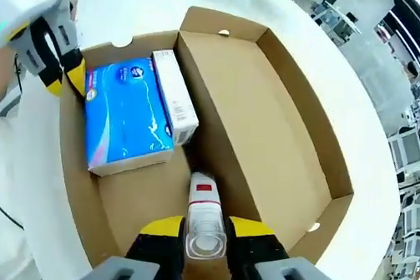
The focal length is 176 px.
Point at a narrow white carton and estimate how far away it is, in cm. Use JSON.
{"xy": [175, 95], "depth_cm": 19.2}
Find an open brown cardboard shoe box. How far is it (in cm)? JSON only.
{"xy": [299, 123], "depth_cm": 22.3}
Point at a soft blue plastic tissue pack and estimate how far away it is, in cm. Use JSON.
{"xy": [125, 115], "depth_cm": 17.9}
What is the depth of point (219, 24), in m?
0.215
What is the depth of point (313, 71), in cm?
41.2
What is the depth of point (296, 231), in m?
0.149
